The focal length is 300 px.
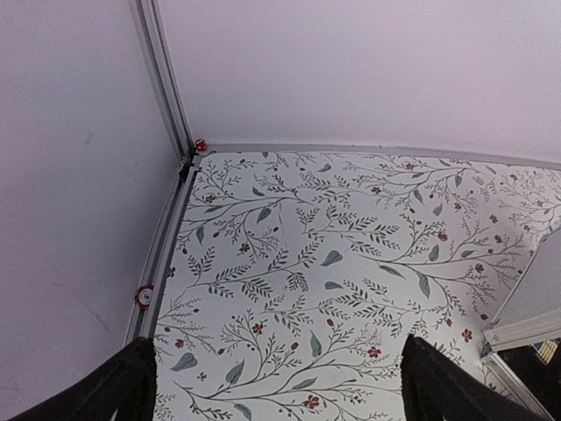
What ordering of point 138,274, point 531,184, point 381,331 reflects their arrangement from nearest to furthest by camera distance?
point 381,331
point 138,274
point 531,184

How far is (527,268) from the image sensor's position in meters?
0.292

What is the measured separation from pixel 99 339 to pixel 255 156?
37.7 centimetres

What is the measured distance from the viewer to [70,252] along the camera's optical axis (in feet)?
0.880

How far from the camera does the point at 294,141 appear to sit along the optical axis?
0.547m

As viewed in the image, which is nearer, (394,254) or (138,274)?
(394,254)

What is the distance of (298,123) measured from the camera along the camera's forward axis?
1.691ft

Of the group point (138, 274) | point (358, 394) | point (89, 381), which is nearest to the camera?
point (89, 381)

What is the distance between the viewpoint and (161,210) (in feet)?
1.609

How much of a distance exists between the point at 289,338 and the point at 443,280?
0.216 metres

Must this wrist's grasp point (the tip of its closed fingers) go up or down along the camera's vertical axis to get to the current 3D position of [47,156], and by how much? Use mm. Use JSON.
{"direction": "up", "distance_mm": 101}

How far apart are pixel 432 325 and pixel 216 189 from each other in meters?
0.369

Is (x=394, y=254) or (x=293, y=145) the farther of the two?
(x=293, y=145)

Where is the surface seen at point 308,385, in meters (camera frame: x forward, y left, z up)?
(0.285, -0.034, -0.195)

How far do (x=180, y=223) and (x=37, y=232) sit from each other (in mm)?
228

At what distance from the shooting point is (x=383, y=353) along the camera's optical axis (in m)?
0.301

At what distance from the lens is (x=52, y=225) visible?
241 mm

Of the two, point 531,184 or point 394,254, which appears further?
point 531,184

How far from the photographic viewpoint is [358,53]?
0.405 metres

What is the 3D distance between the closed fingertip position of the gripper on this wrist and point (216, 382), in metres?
0.253

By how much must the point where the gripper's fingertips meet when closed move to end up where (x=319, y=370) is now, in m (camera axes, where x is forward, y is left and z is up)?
(0.201, -0.046, -0.129)

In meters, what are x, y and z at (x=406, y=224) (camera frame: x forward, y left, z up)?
(0.411, -0.188, -0.026)

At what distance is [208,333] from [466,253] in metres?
0.370

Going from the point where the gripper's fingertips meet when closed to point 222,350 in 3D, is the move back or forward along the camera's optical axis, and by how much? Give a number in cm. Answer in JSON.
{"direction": "forward", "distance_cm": 21.9}

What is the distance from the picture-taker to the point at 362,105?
0.477 m

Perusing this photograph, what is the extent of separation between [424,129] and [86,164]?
54.2 cm

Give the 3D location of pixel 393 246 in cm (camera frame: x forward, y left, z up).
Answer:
(38.9, -15.9, -5.6)
